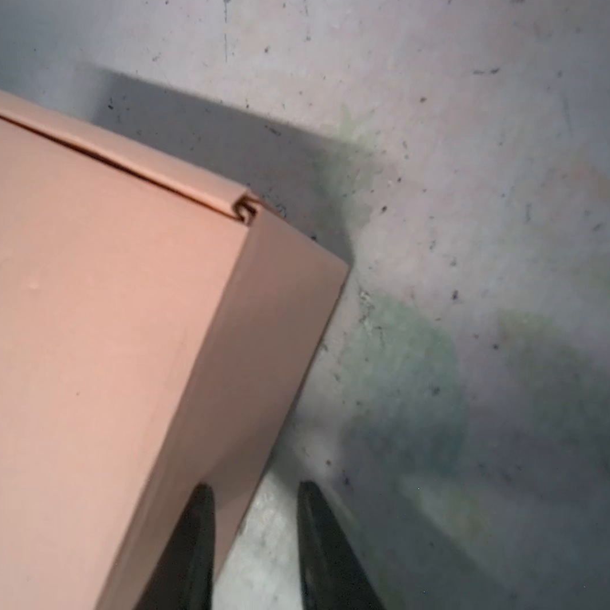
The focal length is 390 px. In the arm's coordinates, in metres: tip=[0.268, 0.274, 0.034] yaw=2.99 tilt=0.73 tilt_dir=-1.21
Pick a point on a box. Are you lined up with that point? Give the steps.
Box: pixel (117, 311)
Spot straight below the gripper: (275, 476)
Offset right in the image ≈ -0.023 m
Offset up in the image ≈ 0.043 m
Image right, in the arm's axes = (cos(yaw), sin(yaw)) = (cos(2.99), sin(2.99)) = (-0.989, 0.151)
Image up, in the arm's axes = (-sin(yaw), cos(yaw)) = (-0.151, -0.989)
Move = offset right × image right + offset up × image up = -0.023 × (-0.989, 0.151) + 0.043 × (-0.151, -0.989) = (0.016, -0.046) m
Target = tip + move = (0.268, 0.274) + (0.016, -0.046) = (0.284, 0.228) m
Distance to move = √(0.016² + (-0.046)²) = 0.049 m
Lined up (within 0.02 m)? 0.049 ≥ 0.02, so no
